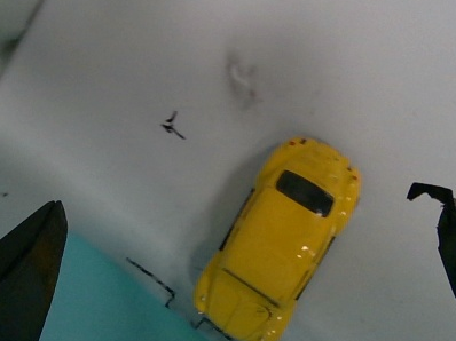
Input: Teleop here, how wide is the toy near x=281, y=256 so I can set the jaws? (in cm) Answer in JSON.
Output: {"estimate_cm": 4.0}
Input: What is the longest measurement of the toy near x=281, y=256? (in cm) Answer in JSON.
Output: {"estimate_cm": 10.1}
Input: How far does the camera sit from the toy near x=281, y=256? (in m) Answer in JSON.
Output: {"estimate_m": 0.193}
